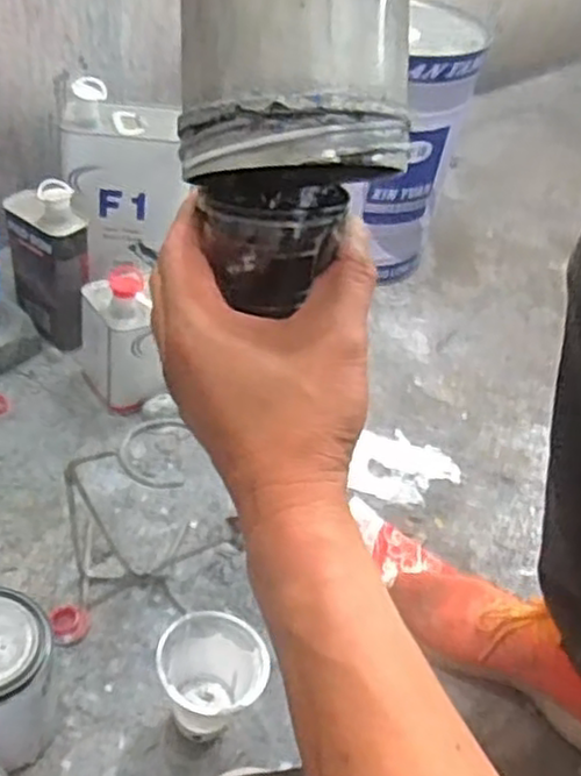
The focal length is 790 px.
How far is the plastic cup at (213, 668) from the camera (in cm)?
70.3
